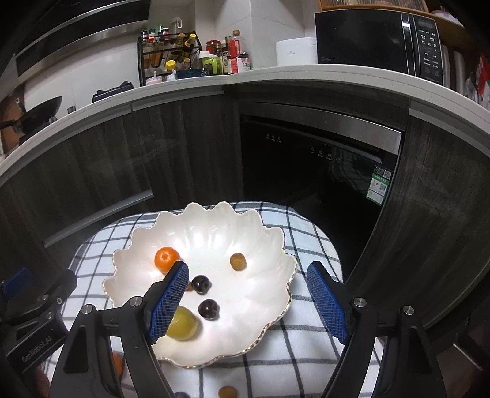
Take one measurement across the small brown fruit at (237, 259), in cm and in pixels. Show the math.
True size: about 3.1 cm
Endpoints: (234, 253), (242, 270)
Size in pixels = sqrt((242 - 234)^2 + (270 - 253)^2) = 19 px
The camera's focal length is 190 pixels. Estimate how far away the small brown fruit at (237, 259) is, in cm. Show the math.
Depth = focal length * true size / size in pixels = 190 * 3.1 / 19 = 31.0 cm
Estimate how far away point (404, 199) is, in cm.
29.9
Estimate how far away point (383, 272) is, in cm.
39.6
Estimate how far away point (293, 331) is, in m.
0.213
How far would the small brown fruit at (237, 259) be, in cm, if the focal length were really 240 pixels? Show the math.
Depth = focal length * true size / size in pixels = 240 * 3.1 / 19 = 39.2 cm
